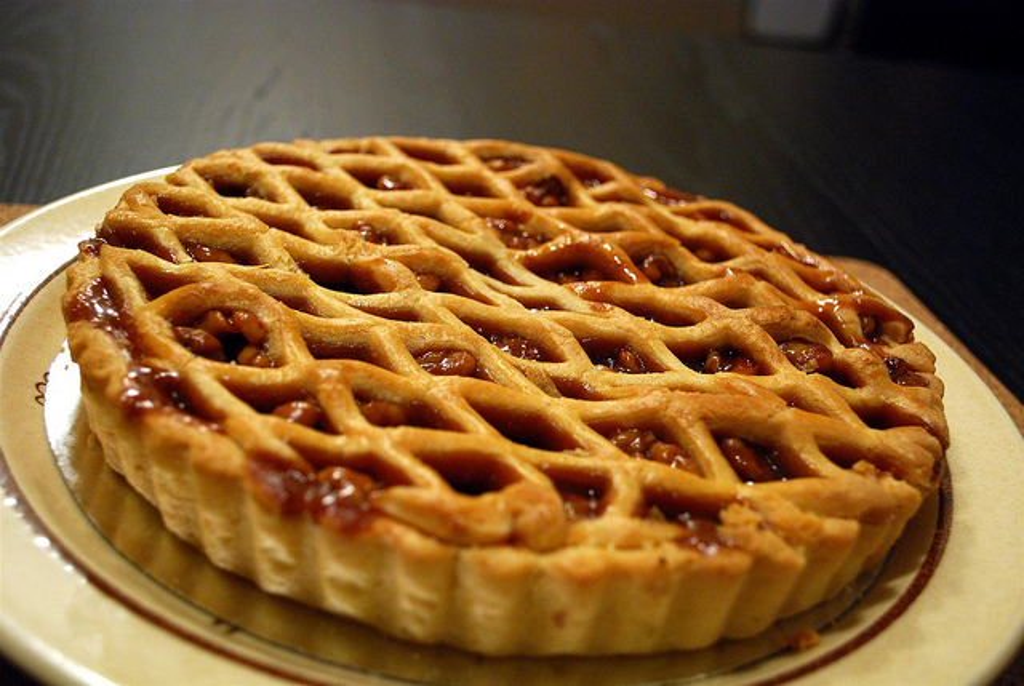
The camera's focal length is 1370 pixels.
Can you tell how far the pie near (498, 394) is from the camera?
13.8 inches
Along its longest axis, how long is the pie near (498, 394)?
9.1 inches
